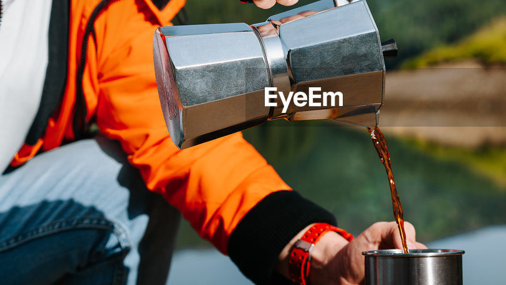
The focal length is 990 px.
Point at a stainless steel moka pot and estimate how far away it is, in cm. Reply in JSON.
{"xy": [273, 63], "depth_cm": 74.2}
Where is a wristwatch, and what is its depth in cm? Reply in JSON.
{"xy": [306, 257], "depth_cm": 95.6}
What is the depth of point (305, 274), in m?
0.955
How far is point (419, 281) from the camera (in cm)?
76.4
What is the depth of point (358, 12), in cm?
74.7
